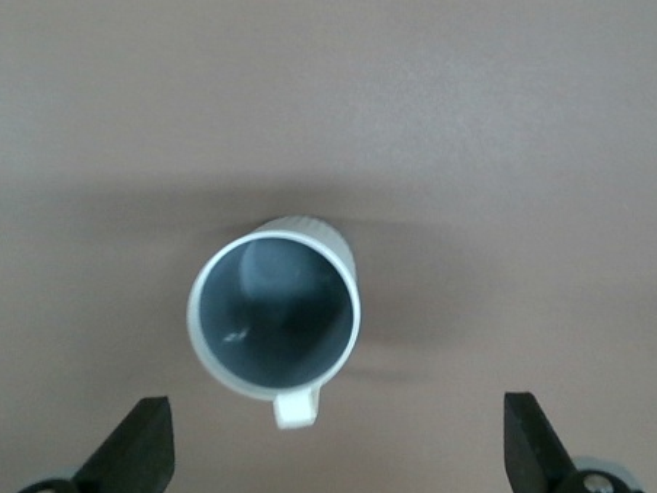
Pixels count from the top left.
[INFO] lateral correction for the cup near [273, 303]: left
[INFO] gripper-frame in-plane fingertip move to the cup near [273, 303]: left 2.1 in; down 1.2 in
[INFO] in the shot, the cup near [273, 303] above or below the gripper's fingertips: above
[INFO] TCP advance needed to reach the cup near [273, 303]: 7.8 in
